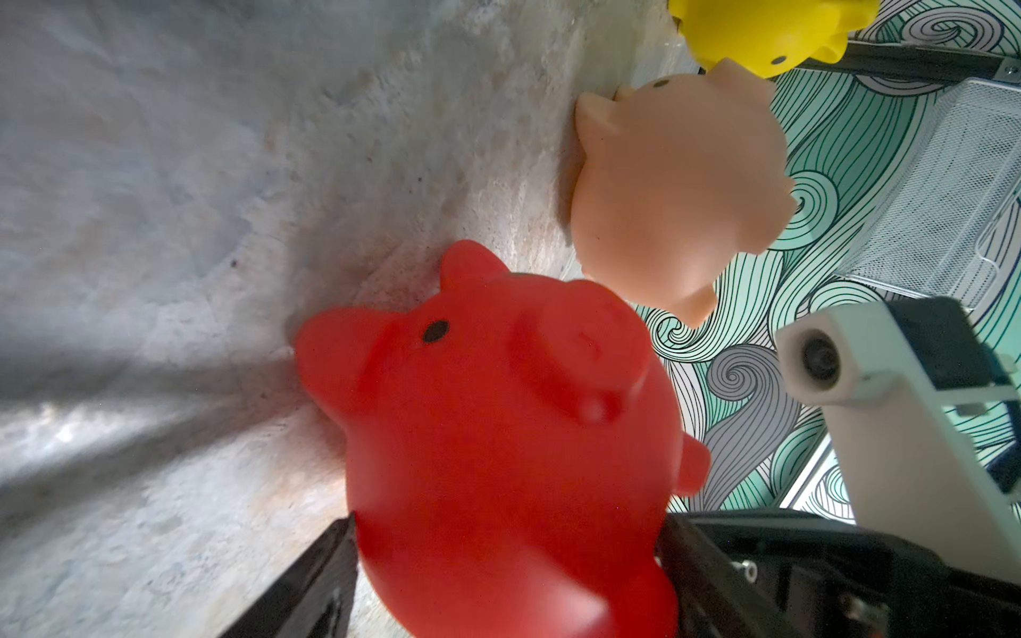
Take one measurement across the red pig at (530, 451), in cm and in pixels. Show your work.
Actual size ≈ 8.4 cm
Opposite edges: (352, 510), (676, 403)
Size in the image = sqrt((676 - 352)^2 + (510 - 403)^2) = 341 px
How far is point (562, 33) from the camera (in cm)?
14.8
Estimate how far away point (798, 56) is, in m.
0.228
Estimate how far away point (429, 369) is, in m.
0.085
